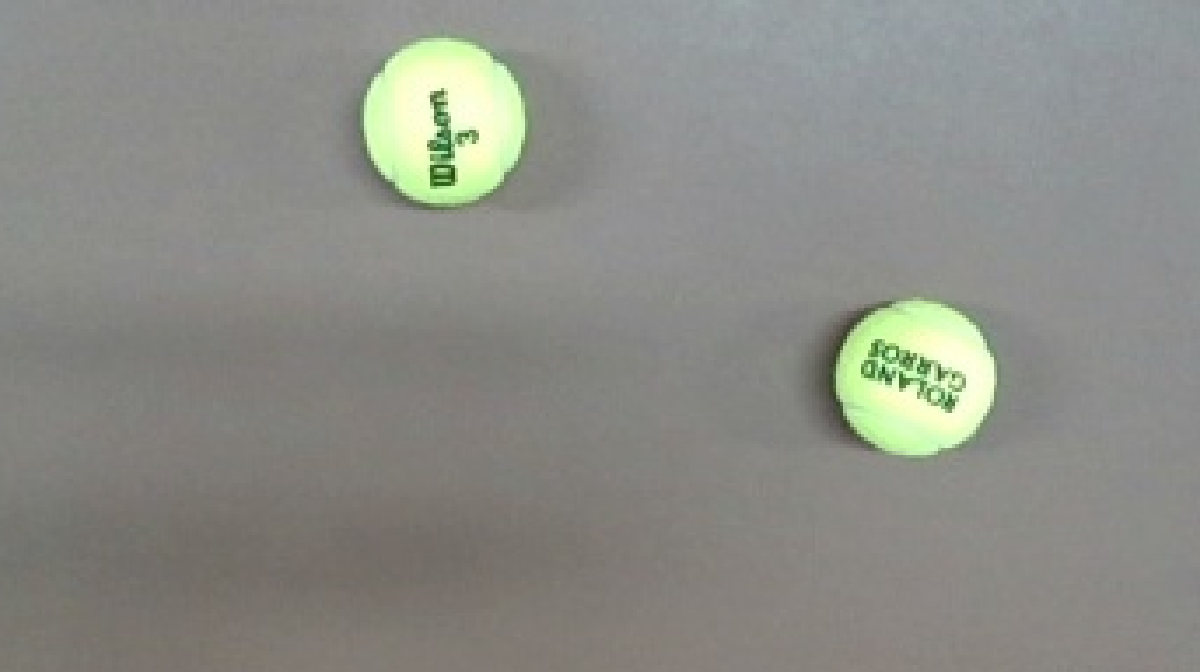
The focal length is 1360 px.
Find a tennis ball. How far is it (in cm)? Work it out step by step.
Pixel: (446, 117)
Opposite edges: (444, 40), (444, 204)
Size in the image = 204 - 40 = 164 px
Real size ≈ 6.7 cm
Distance = focal length × real size / size in the image = 1360 × 6.7 / 164 = 55.6 cm
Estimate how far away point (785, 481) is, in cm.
64.1
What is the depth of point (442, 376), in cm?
63.3
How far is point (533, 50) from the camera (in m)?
0.600
